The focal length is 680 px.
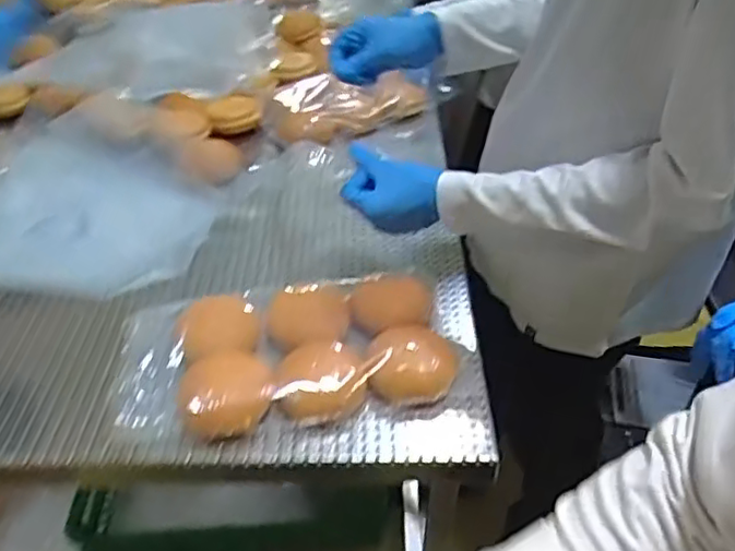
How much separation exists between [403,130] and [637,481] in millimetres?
909

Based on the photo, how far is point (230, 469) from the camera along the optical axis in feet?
2.187

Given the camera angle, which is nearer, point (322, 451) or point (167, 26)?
point (322, 451)

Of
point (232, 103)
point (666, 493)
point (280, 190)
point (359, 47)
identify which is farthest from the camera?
point (232, 103)

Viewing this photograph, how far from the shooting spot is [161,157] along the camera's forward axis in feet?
3.320

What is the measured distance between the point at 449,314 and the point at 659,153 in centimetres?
31.5

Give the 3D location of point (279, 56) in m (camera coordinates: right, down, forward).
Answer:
(-0.172, -0.427, 1.334)

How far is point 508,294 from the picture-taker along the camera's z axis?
2.763 ft

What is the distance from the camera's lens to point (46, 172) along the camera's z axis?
3.232 feet

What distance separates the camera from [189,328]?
2.519 feet

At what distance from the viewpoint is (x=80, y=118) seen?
107.8cm

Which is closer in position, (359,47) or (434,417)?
(434,417)

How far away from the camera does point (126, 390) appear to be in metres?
0.662

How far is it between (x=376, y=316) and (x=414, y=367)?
89mm

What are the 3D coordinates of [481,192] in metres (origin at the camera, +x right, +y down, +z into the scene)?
(0.118, -0.086, 0.706)

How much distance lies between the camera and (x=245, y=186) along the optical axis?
991 millimetres

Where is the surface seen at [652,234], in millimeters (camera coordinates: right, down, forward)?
(266, -39, 630)

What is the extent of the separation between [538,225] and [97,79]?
1.014 meters

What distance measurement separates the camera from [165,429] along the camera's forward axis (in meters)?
0.656

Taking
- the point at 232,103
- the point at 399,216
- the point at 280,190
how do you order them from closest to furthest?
1. the point at 399,216
2. the point at 280,190
3. the point at 232,103

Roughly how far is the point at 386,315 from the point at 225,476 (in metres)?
0.244

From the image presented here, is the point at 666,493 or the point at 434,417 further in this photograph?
the point at 434,417

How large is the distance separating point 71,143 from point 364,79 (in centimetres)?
45.2
